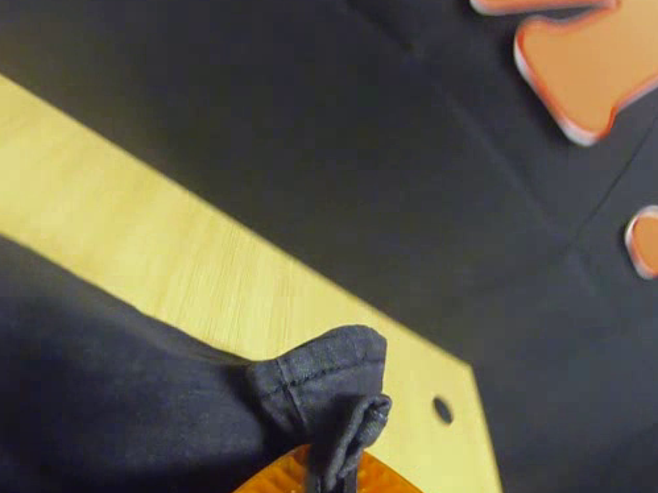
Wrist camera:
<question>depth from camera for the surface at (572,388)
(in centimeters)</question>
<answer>Approx. 69.8 cm.</answer>
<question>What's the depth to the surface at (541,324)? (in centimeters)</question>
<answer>Approx. 59.2 cm.</answer>
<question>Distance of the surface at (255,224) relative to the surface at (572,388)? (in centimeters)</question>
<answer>Approx. 69.7 cm.</answer>
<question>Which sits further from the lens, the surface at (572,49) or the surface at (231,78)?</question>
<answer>The surface at (231,78).</answer>
